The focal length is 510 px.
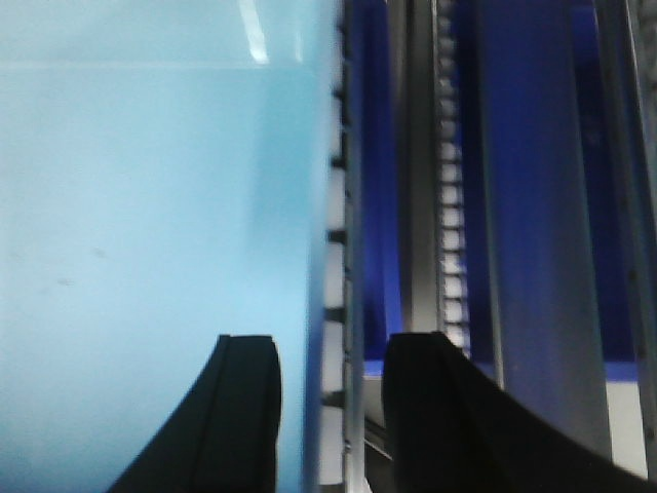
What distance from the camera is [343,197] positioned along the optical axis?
0.210 metres

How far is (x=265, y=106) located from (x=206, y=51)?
1.32 inches

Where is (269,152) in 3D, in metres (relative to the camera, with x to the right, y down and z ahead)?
(-0.026, -0.034, 0.223)

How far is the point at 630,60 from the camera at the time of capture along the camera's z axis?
9.24 inches

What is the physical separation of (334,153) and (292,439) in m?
0.115

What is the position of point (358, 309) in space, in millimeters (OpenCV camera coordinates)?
(13, 33, 211)

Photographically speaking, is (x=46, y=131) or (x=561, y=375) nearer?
(x=561, y=375)

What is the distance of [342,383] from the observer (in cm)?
20.4

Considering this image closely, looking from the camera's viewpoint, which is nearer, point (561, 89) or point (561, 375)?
point (561, 375)

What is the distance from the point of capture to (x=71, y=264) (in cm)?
21.5

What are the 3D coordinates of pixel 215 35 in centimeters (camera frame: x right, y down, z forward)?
(-4.7, -8.2, 21.5)

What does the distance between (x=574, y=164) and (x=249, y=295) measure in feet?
0.477

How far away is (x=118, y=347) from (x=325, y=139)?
0.121m

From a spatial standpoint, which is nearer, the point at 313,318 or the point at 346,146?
the point at 313,318

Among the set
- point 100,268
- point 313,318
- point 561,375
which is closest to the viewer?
point 313,318

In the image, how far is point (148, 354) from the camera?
0.209 metres

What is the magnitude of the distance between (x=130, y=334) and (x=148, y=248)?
1.42 inches

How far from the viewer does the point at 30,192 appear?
22.1cm

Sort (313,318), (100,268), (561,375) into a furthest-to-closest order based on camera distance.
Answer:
1. (100,268)
2. (561,375)
3. (313,318)

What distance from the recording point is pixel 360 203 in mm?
217

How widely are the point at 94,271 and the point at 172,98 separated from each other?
3.23 inches

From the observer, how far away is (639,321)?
0.700 ft

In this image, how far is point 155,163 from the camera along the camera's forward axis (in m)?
0.220
